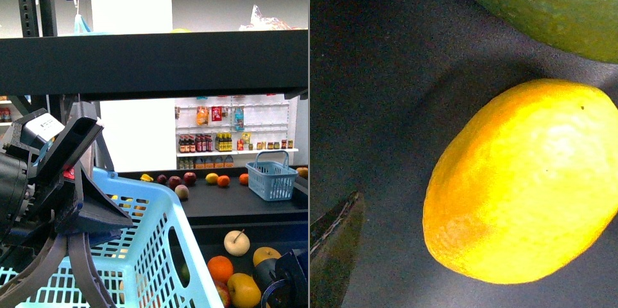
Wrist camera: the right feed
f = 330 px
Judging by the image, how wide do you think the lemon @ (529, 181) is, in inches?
3.0 inches

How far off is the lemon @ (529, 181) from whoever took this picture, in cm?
9.4 centimetres

